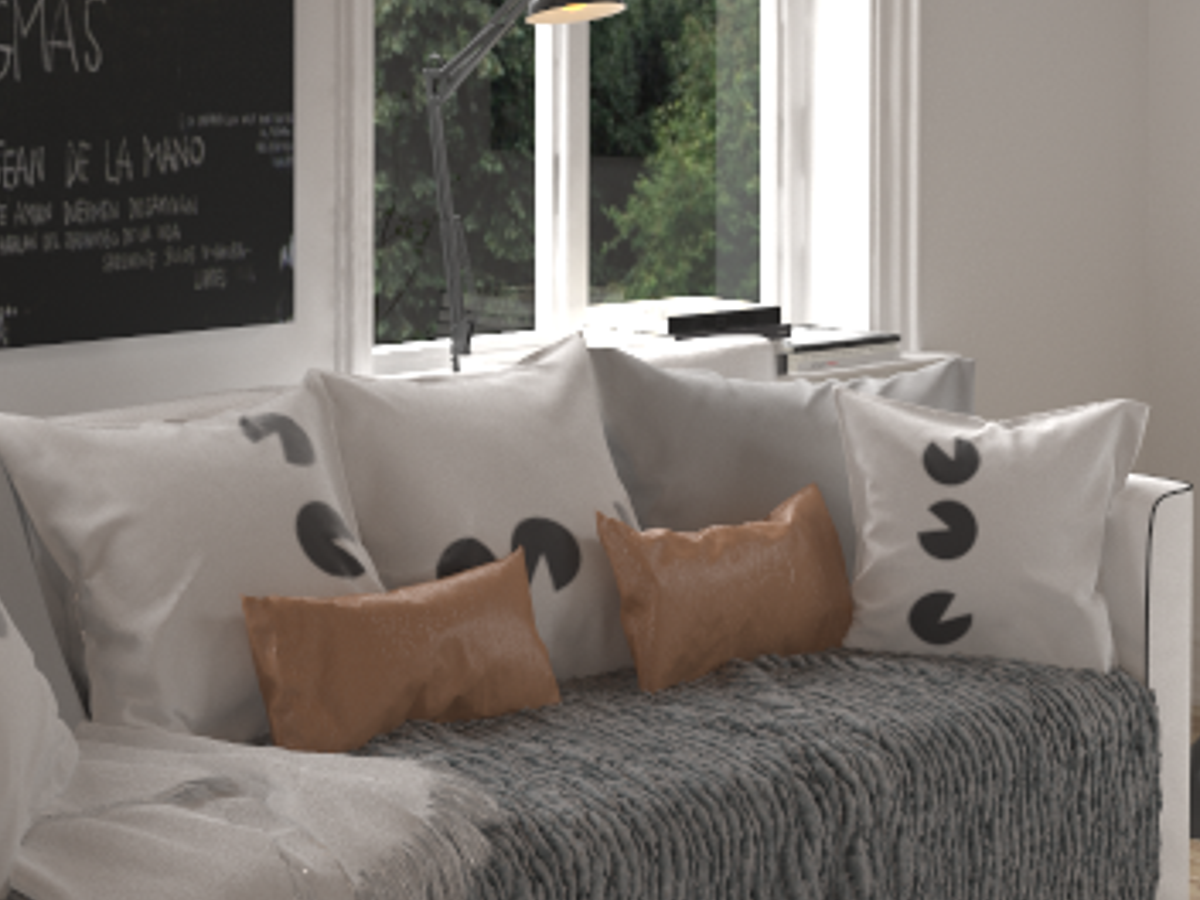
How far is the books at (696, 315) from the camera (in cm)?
466.5
